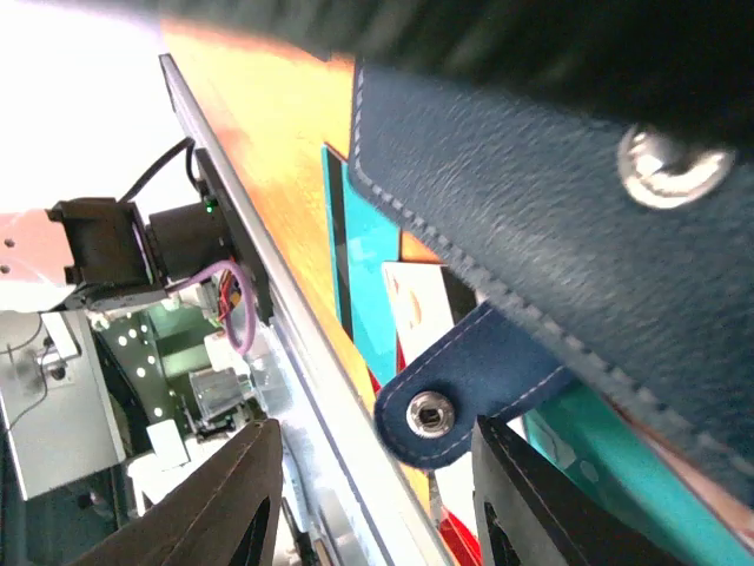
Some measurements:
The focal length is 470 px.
jaws-to-small metal snap at column 430, row 415 translation (mm; positive means left and down and forward)	[-11, -8, -1]
